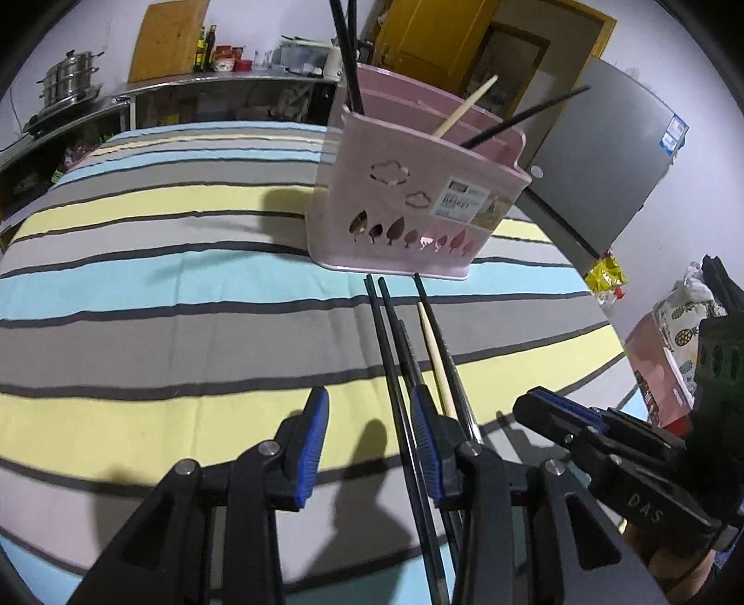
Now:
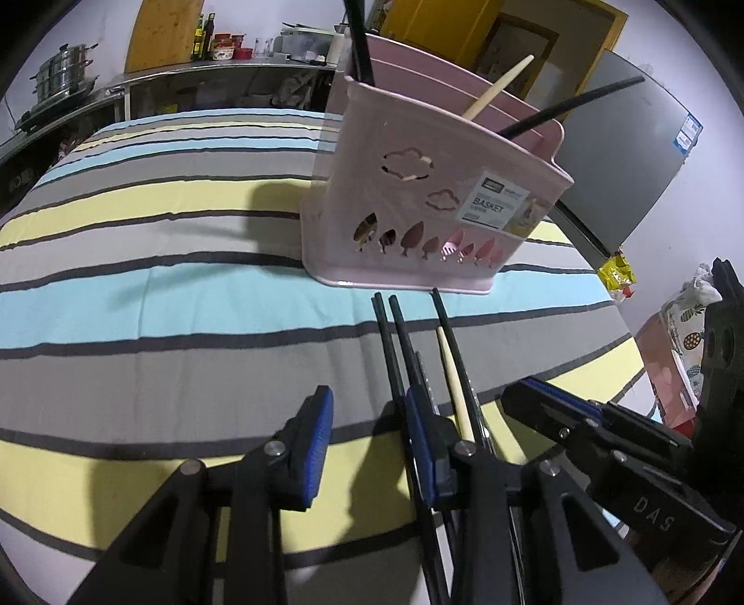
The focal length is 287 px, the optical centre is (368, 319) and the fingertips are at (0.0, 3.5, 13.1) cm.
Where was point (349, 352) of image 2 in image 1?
[346, 317]
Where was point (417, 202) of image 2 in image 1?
[398, 202]
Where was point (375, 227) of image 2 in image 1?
[366, 222]
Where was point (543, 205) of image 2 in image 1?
[505, 202]
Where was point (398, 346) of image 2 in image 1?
[385, 315]
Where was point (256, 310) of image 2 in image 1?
[273, 285]
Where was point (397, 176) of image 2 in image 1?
[382, 182]
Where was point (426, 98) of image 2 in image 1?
[403, 122]
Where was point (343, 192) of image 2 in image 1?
[340, 197]
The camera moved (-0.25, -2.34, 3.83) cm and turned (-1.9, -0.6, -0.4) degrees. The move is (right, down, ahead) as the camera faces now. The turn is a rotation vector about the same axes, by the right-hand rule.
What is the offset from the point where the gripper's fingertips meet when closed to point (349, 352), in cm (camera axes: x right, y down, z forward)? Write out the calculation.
Same point in image 1: (346, 317)
Lens distortion: small
Corrected for the turn = (346, 317) rotated by (1.9, 0.6, 0.4) degrees = (349, 307)
Disparity in y = 307 - 352 = -45 px
Pixels from centre = 307 - 319 = -12 px
Depth = (focal length · move down - pixels from centre · move ahead) / disparity = (287 · (-2.34) - (-12) · 3.83) / (-45) = (-671.58 - (-45.96)) / (-45) = -625.62 / (-45) = 13.9 cm
Right of the camera = (x - centre x) · depth / focal length = (349 - 368) · 13.9 / 287 = -0.9 cm
Down from the camera = (y - centre y) · depth / focal length = (352 - 319) · 13.9 / 287 = 1.6 cm
From the fingertips = (right, down, depth) - fingertips = (-0.9, 1.6, 13.9) - (0.0, 3.5, 13.1) = (-0.9, -1.9, 0.8) cm
Is that point where the fingertips would close? maybe
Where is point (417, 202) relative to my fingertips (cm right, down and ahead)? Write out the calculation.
Same point in image 1: (398, 202)
Lens distortion: small
Corrected for the turn = (398, 202) rotated by (1.9, 0.6, 0.4) degrees = (402, 191)
Disparity in x = 402 - 417 = -15 px
Pixels from centre = 402 - 368 = 34 px
Depth = (focal length · move right - pixels from centre · move ahead) / disparity = (287 · (-0.25) - 34 · 3.83) / (-15) = (-71.75 - 130.22) / (-15) = -201.97 / (-15) = 13.5 cm
Right of the camera ≈ 2.5 cm
Down from the camera ≈ -5.9 cm
From the fingertips = (right, down, depth) - fingertips = (2.5, -5.9, 13.5) - (0.0, 3.5, 13.1) = (2.5, -9.4, 0.4) cm
Is that point where the fingertips would close? no
